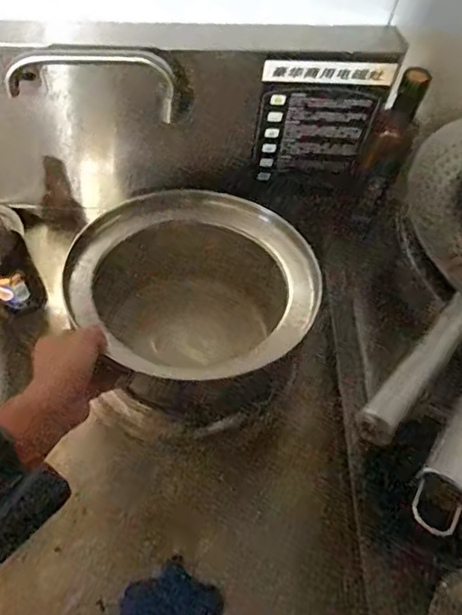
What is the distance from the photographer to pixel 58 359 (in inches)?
20.47

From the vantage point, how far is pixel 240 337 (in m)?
0.77

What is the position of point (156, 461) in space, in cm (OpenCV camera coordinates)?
(-9.6, 18.5, 71.7)

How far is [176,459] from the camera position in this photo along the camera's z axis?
71.4 cm

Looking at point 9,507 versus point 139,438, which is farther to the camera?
point 139,438

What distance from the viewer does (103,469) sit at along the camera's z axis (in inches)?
28.26

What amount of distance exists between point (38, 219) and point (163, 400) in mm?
357

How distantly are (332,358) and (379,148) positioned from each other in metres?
0.29

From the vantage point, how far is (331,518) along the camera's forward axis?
0.72 meters

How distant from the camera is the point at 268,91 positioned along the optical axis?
64.9cm

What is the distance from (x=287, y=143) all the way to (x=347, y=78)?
0.411 feet

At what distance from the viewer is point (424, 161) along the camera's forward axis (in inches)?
27.96

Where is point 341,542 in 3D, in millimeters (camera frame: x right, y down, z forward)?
(121, 259, 704)

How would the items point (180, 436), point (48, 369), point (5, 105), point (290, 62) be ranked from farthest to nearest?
point (5, 105), point (180, 436), point (290, 62), point (48, 369)

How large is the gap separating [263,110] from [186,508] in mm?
495

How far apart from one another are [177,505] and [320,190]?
1.518 ft

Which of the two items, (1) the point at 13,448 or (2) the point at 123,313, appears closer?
(1) the point at 13,448

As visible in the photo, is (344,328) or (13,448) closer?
(13,448)

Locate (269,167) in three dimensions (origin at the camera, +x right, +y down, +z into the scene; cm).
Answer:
(5.5, -20.2, 77.2)

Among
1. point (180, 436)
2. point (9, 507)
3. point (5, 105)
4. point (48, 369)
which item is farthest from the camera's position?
point (5, 105)

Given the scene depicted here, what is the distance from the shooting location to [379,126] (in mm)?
732

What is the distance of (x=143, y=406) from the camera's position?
2.416 feet

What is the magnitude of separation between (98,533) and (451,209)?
58.9cm
